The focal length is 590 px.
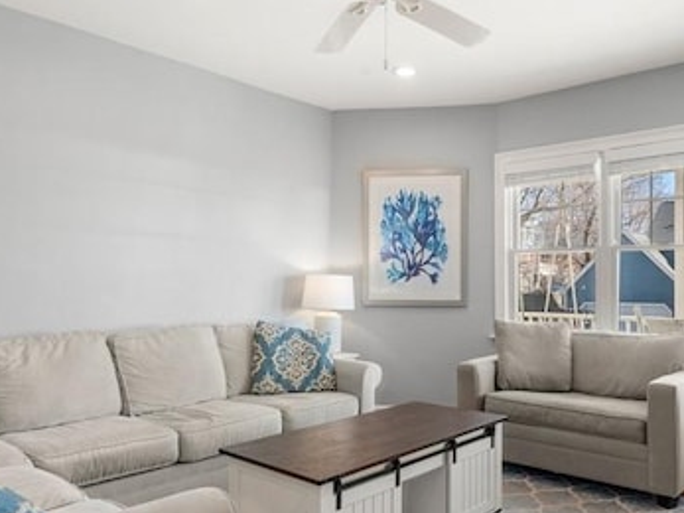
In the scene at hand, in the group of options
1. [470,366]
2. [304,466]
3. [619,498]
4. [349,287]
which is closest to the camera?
[304,466]

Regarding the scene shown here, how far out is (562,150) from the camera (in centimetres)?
426

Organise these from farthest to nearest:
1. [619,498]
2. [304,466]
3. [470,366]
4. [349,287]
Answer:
1. [349,287]
2. [470,366]
3. [619,498]
4. [304,466]

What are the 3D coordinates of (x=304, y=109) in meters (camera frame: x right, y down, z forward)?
(-0.27, -1.16, 4.87)

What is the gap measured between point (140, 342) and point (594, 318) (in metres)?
3.01

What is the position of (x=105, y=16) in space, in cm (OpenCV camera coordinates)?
(-124, -127, 345)

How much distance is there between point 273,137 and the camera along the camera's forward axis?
4648 millimetres

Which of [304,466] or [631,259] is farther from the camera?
[631,259]

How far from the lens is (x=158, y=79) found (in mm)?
3987

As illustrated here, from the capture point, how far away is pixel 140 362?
345 cm

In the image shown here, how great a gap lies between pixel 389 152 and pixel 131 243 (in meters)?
2.14

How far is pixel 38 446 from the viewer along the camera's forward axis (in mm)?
2637

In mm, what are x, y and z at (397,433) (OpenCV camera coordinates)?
(252, 780, 2552)

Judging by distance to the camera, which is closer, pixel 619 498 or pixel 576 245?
pixel 619 498

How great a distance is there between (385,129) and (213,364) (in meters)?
2.39

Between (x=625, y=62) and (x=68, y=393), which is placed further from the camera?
(x=625, y=62)

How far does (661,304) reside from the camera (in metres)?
3.79

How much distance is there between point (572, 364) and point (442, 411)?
1228mm

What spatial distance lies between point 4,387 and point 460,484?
2.17 m

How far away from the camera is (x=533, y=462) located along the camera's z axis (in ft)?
11.0

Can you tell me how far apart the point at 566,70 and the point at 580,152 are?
616 mm

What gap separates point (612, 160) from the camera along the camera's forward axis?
402cm

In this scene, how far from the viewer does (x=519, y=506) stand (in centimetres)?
292
